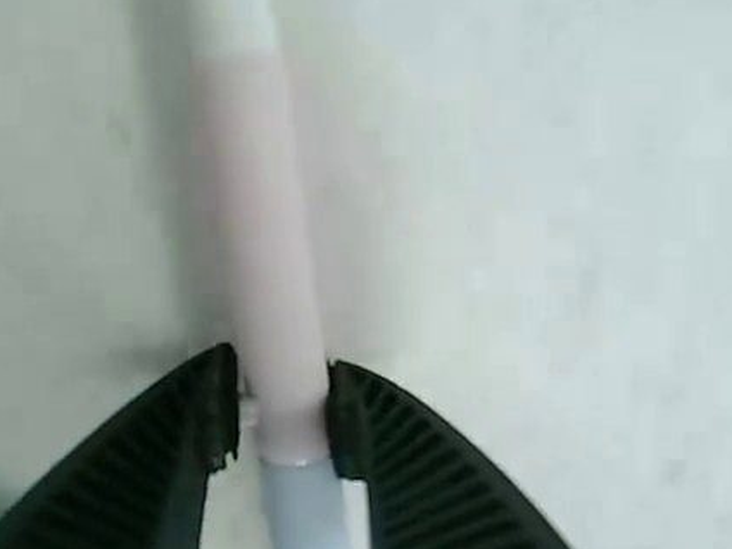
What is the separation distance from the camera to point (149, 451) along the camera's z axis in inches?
4.08

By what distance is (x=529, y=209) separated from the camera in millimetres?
139

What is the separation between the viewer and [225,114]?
11.9 centimetres

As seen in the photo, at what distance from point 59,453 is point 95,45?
71mm

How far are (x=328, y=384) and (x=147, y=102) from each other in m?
0.056

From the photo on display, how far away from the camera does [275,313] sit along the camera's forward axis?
0.125m

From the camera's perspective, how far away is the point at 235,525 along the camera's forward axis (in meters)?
0.145

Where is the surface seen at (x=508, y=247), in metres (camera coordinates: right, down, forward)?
(0.025, -0.005, 0.139)

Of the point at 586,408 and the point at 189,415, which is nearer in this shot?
the point at 189,415

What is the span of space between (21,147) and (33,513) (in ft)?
0.208

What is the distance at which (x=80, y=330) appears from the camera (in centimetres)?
13.2

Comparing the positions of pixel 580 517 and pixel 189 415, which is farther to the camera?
pixel 580 517

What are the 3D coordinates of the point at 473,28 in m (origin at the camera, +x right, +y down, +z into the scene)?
(0.018, -0.041, 0.132)

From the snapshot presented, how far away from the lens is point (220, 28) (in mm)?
118

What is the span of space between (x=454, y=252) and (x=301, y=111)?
0.037 meters

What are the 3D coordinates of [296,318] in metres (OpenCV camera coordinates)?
(-0.011, 0.007, 0.126)

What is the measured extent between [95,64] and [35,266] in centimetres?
3.6

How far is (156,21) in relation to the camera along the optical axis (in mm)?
126

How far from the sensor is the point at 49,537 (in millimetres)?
87

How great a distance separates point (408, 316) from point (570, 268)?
30 mm
